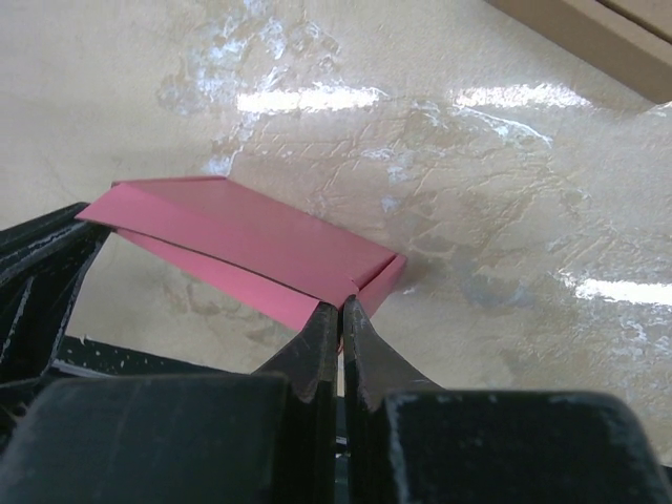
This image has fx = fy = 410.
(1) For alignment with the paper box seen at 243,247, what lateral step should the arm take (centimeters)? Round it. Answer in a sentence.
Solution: In the left-right direction, the paper box seen at 243,247 is displaced from the claw by 4 cm left.
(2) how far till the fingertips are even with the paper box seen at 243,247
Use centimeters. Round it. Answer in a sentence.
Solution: Counting only the direction the gripper points, the paper box seen at 243,247 is ahead of the jaw tips by 3 cm.
